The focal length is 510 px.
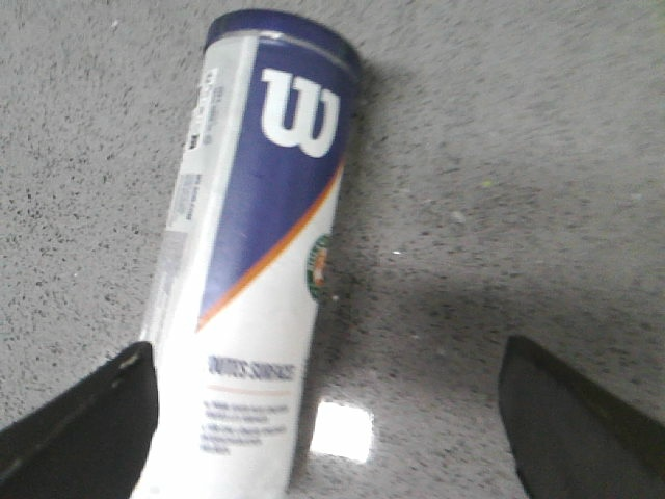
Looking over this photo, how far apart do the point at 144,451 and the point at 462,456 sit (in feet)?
0.60

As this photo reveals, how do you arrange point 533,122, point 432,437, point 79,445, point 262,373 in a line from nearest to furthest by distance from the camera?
point 79,445
point 262,373
point 432,437
point 533,122

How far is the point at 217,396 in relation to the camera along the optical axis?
0.19m

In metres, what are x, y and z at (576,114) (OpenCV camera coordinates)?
(0.129, -0.064, 0.269)

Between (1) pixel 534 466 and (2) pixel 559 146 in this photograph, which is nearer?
(1) pixel 534 466

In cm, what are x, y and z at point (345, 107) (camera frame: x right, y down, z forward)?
(0.7, -5.7, 22.6)

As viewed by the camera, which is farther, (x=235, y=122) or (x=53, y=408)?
(x=235, y=122)

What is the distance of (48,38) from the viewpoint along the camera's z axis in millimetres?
316

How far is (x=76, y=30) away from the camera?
315mm

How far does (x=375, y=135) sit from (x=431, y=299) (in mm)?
94

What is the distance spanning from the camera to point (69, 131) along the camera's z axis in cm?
30.2

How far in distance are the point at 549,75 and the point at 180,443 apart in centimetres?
25.1

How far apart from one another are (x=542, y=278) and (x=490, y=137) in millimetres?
78

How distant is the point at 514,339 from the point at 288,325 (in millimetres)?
110

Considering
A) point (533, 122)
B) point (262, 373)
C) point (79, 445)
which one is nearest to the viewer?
point (79, 445)

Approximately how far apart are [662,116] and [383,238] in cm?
15.5

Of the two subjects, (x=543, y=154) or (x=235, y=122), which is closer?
(x=235, y=122)

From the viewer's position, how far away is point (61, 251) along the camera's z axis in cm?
28.9

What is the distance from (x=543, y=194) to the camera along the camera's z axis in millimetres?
264

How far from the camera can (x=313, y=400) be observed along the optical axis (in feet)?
0.85

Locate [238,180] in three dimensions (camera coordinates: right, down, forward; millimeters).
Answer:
(-36, -23, 205)

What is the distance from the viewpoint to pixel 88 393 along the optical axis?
8.8cm

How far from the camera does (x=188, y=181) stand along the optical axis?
0.21 meters
